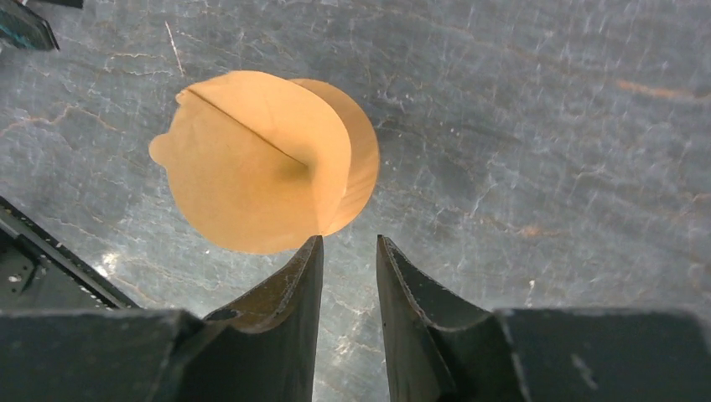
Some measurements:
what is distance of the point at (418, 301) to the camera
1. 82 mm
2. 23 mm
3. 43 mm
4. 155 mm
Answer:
1
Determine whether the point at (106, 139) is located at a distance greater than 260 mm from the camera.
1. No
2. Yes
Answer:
2
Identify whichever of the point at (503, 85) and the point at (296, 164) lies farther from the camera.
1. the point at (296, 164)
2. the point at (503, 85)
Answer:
2
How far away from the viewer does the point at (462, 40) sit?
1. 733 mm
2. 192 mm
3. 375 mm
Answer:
3
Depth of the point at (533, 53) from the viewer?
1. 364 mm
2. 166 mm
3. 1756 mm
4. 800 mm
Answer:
1
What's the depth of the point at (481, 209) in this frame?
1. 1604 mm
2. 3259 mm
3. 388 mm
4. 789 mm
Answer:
3
